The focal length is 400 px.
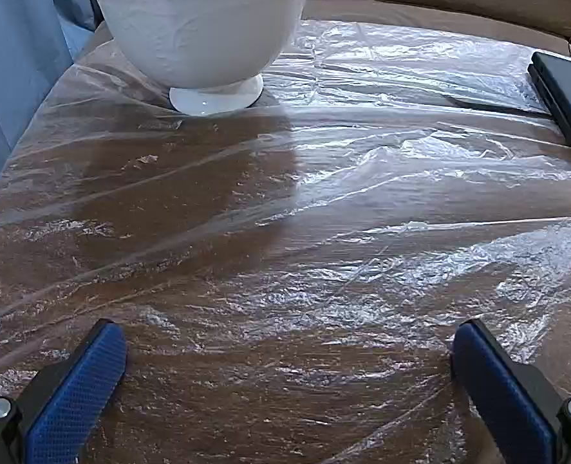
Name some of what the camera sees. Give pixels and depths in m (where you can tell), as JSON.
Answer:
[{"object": "white footed bowl", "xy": [203, 5], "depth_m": 0.103}, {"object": "thin clear plastic sheet", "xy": [355, 212]}]

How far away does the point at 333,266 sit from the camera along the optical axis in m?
0.124

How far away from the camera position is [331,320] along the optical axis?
0.375ft

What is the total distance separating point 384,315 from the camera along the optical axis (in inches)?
4.52

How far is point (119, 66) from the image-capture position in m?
0.189

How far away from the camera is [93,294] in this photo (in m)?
0.118

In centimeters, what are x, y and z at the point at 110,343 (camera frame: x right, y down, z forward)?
(-4.8, 3.1, 9.9)

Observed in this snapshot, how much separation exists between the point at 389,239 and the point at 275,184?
0.146 ft

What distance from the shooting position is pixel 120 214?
0.443 feet

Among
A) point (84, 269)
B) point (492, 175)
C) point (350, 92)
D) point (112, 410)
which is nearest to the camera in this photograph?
point (112, 410)

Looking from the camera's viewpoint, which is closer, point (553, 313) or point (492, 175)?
point (553, 313)

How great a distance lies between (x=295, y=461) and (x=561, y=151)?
17.5cm

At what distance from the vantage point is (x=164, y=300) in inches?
4.63

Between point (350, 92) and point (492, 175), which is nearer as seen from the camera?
point (492, 175)

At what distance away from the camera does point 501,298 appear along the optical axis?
4.58 inches

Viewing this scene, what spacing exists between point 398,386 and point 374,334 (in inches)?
0.67

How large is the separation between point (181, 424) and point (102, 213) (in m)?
0.081

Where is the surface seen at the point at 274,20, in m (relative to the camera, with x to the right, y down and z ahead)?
(-0.004, -0.072, 0.122)
